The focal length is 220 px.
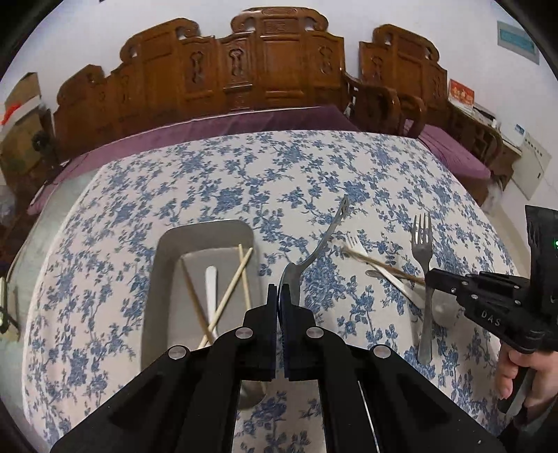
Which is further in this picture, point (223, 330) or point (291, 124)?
point (291, 124)

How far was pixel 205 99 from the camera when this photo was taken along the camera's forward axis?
0.95m

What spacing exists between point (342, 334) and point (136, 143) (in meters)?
1.20

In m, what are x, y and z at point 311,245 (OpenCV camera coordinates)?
(0.046, 0.012, 0.298)

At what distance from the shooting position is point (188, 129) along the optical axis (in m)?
0.88

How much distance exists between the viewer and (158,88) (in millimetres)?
864

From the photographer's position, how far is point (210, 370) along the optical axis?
6.0cm

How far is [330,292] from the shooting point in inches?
9.96

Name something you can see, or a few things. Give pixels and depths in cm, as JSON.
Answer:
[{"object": "tray", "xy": [164, 265], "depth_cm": 24.1}, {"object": "fork", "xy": [423, 265], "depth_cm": 19.3}, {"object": "white utensil", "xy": [210, 289], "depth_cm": 24.5}, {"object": "metal spoon", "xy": [323, 240], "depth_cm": 29.9}, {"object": "blue floral cloth", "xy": [243, 174], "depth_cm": 41.3}]

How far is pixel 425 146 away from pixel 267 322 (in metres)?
0.99

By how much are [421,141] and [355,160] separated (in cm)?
60.1

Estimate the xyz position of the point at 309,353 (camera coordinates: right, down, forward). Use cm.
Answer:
(1.2, 4.6, 7.5)

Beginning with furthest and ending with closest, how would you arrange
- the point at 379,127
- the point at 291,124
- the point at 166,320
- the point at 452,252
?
the point at 291,124 > the point at 379,127 > the point at 452,252 > the point at 166,320

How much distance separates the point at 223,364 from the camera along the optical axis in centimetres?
6.3

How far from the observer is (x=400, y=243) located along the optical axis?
0.971ft

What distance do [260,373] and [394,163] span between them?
1.747 feet

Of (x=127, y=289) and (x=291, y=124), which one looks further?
(x=291, y=124)

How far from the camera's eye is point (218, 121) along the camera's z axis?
911 mm
